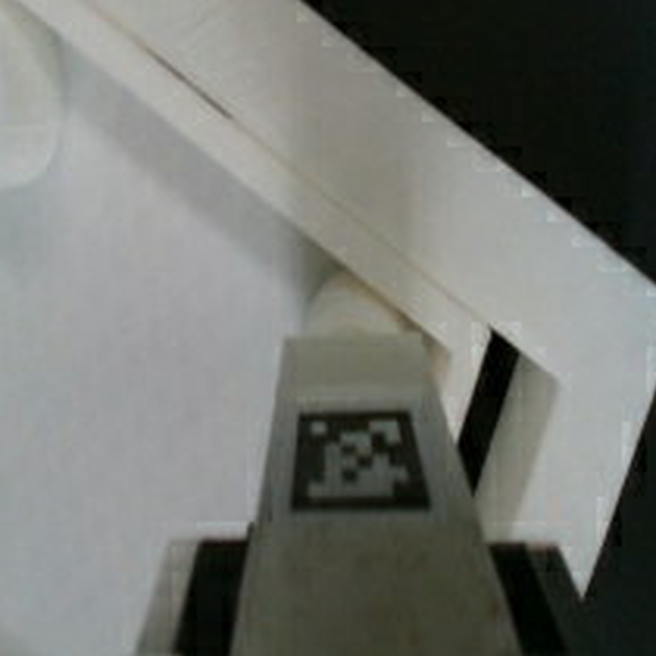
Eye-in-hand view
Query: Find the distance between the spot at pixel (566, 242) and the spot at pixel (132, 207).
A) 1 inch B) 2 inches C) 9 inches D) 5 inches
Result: D
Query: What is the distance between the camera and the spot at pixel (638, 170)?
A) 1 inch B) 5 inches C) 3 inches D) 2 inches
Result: B
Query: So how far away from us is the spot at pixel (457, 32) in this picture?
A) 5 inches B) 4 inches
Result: A
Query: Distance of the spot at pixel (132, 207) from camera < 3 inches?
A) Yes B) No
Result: B
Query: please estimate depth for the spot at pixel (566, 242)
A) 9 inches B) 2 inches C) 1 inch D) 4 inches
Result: D
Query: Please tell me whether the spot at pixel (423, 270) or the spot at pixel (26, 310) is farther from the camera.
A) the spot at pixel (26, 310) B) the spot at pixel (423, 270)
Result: A
